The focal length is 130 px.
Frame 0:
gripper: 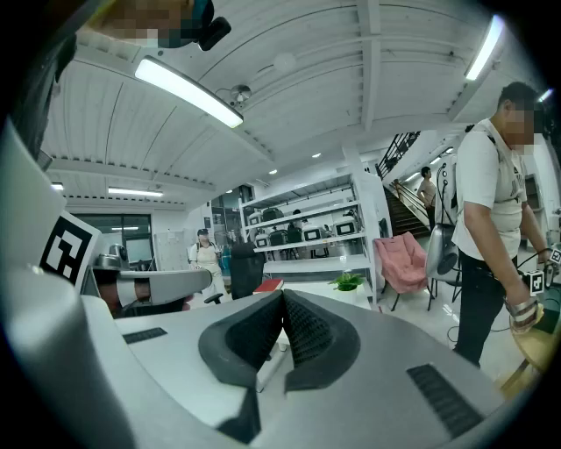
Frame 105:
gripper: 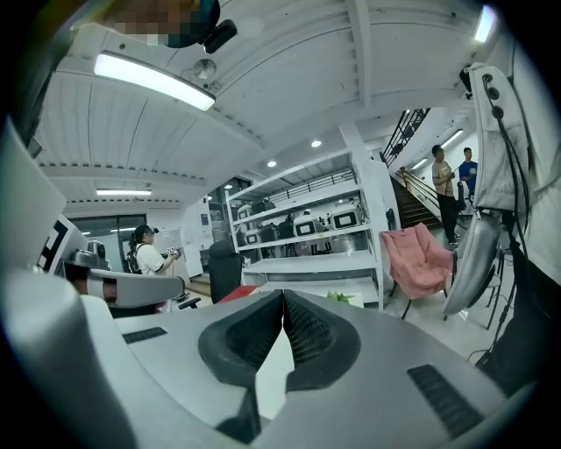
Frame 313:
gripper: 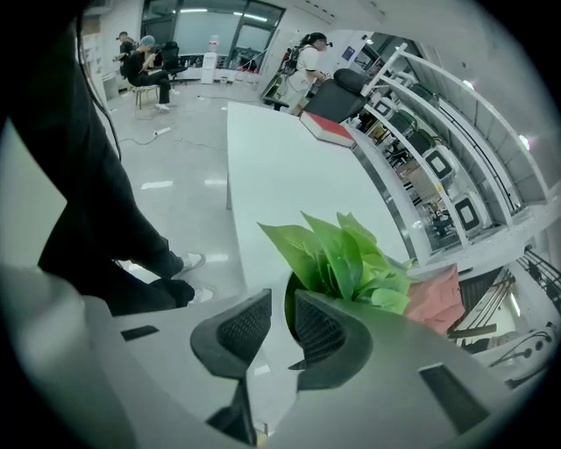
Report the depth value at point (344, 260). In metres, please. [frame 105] Its depth is about 1.60 m.
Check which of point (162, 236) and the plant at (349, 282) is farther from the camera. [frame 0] Point (162, 236) is the farther one.
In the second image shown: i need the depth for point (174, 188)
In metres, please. 2.88 m or so.
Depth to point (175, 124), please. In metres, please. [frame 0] Its depth is about 1.27 m.
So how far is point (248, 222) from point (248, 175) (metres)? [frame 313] Close to 0.11 m.
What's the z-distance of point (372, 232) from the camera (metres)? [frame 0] 1.76 m from the camera.
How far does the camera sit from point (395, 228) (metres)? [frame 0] It's about 3.40 m away.
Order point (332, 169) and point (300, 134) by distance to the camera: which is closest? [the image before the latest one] Point (332, 169) is closest.
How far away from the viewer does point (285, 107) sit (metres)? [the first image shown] 1.53 m, roughly.
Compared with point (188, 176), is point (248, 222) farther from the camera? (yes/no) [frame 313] no
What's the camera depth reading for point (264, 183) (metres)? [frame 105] Estimated at 1.77 m.
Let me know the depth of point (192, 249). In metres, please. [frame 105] Looks like 3.99 m.
